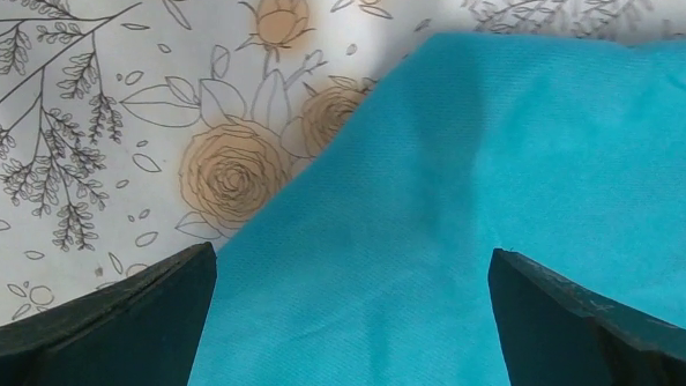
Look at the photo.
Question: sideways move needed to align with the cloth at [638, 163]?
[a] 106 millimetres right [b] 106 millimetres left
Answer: a

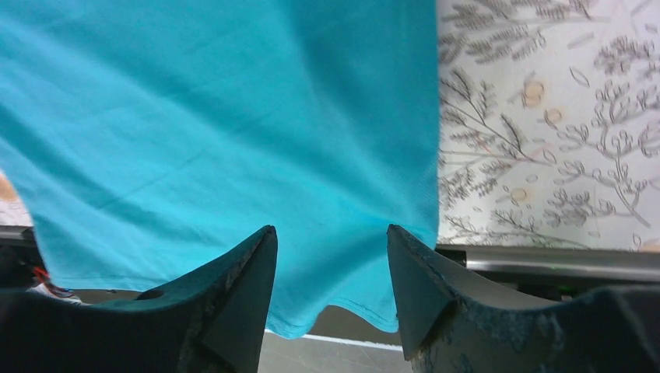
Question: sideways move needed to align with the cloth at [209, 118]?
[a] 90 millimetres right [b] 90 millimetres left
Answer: b

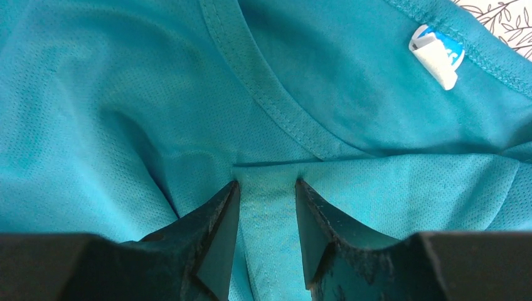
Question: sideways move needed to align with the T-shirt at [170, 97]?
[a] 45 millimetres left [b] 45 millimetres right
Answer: a

